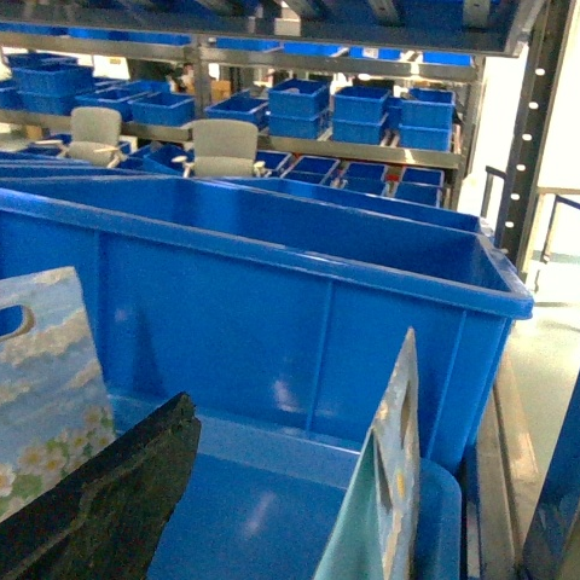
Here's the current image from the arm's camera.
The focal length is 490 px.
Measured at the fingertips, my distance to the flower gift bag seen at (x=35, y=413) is 27.6 cm.
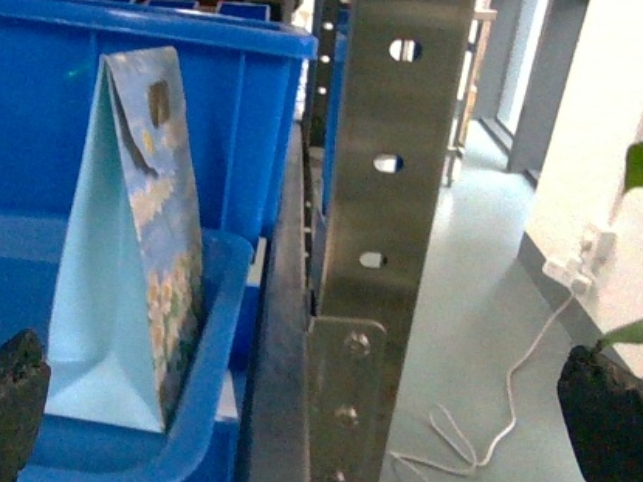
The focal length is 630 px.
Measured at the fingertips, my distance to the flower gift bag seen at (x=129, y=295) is 16.6 cm.
